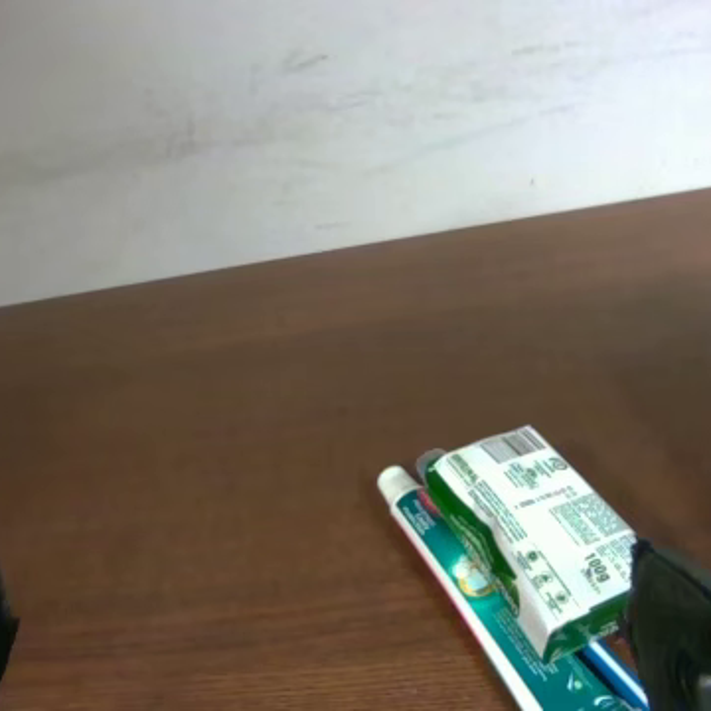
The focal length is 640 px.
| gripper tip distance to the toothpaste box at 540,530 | 173 millimetres |
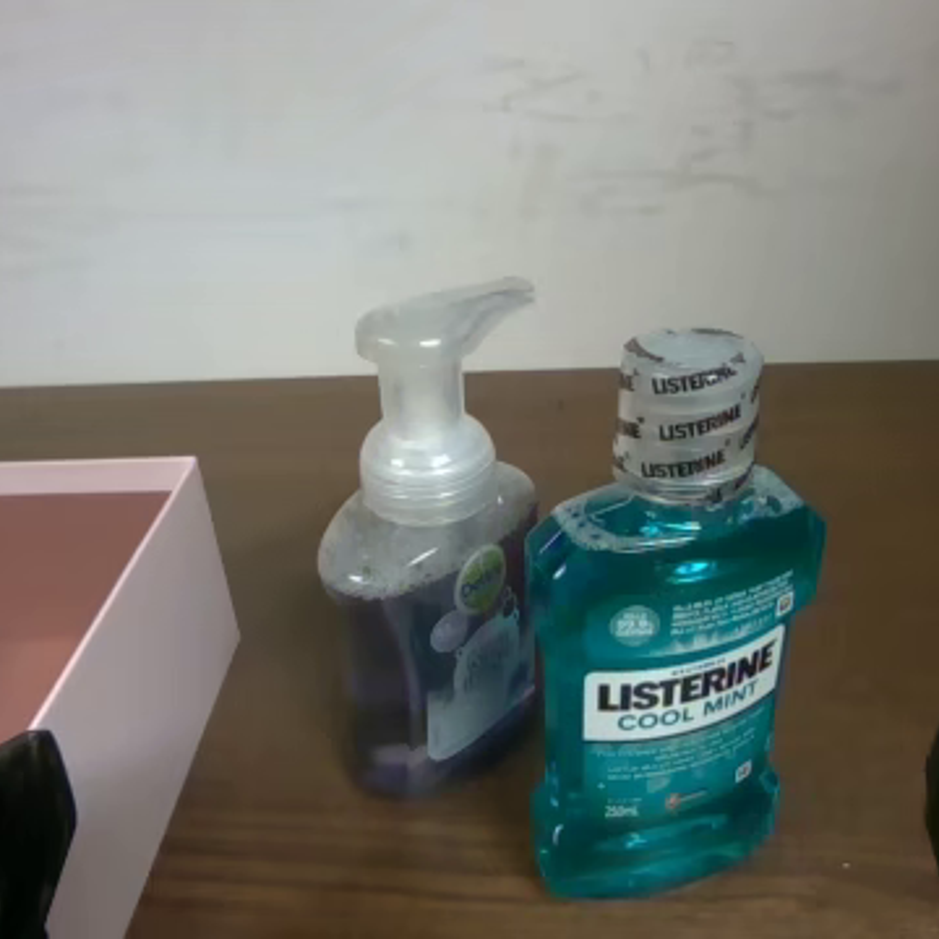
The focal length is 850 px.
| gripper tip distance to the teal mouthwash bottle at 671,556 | 115 millimetres |
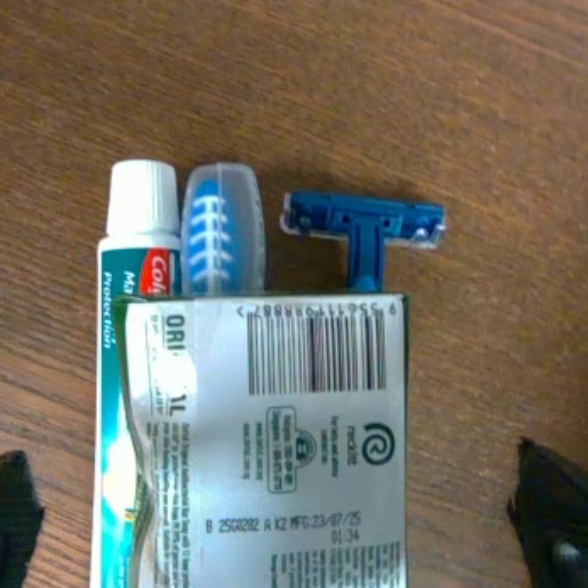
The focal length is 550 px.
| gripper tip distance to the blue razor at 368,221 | 75 millimetres |
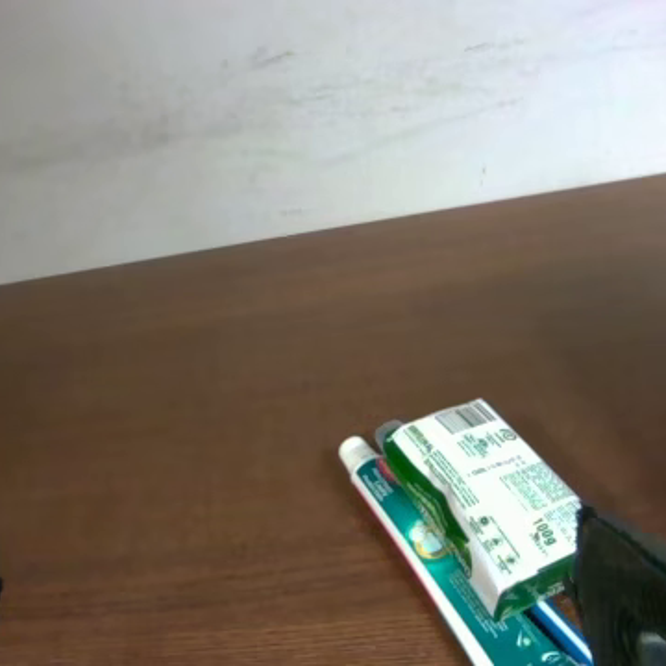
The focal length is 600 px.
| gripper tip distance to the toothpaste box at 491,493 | 174 millimetres |
